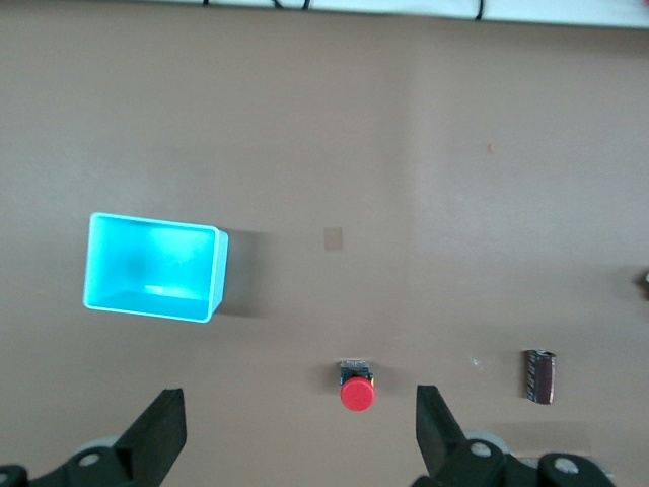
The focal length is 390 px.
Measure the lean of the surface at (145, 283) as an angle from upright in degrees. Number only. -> 86
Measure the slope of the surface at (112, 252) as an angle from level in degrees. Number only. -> 82
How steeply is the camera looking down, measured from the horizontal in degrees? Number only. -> 88
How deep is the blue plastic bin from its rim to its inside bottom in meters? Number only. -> 0.068
